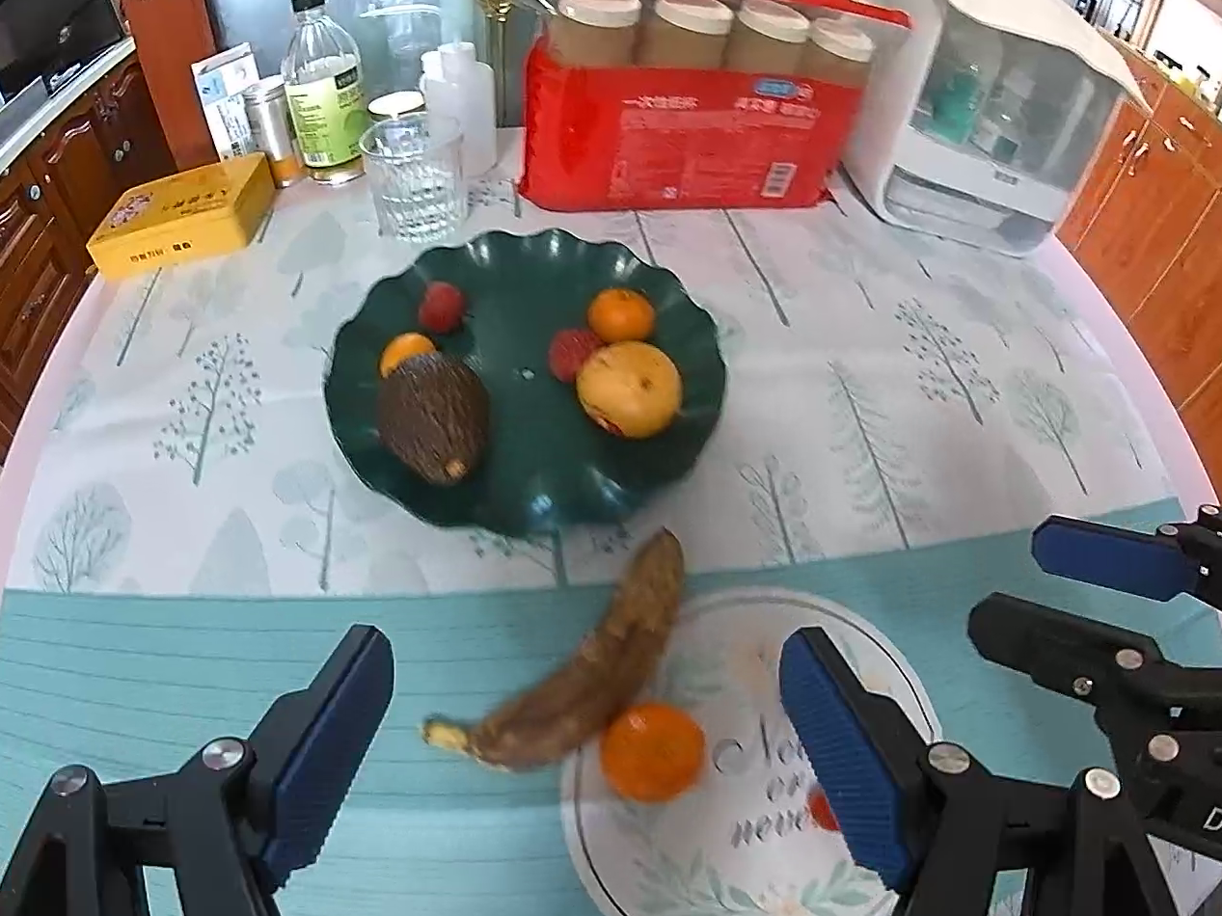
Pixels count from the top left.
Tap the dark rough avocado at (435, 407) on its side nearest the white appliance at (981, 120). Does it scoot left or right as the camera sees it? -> left
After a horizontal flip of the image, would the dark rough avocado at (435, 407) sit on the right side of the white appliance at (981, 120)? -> yes
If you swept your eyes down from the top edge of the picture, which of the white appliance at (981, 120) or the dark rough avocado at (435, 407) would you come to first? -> the white appliance
